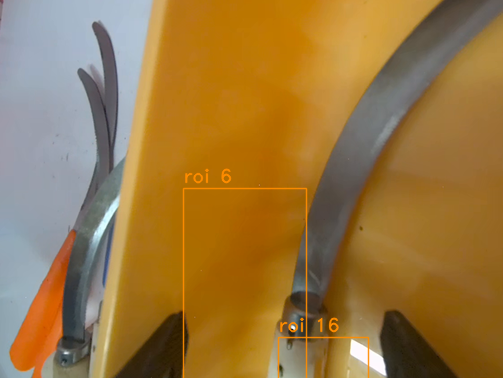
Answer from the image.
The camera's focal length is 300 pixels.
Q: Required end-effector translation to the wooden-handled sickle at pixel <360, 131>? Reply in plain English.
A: Relative to the gripper's fingertips, the wooden-handled sickle at pixel <360, 131> is positioned 0.9 inches to the right, 2.0 inches up and 1.2 inches forward.
